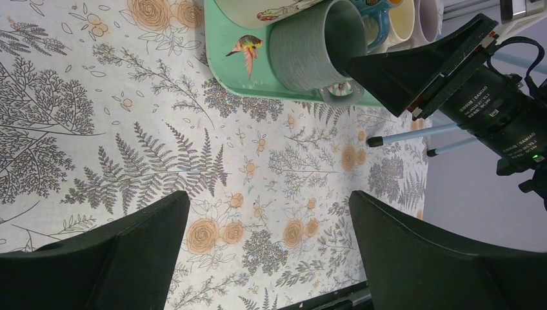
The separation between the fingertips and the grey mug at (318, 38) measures 21.0 cm.
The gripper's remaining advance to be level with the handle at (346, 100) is 22.4 cm.
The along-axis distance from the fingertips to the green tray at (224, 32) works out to 22.7 cm.
